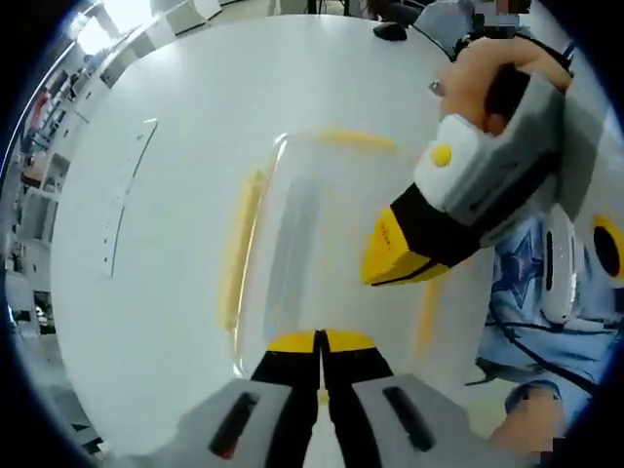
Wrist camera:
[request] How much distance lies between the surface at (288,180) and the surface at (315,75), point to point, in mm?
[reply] ~196 mm
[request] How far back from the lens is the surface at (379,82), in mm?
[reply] ~253 mm
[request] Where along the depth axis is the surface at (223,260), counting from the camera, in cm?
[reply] ~20.8 cm
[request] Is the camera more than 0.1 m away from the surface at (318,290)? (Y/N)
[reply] Y
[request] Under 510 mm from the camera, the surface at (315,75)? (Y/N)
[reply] Y
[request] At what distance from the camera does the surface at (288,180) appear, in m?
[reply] ~0.223 m
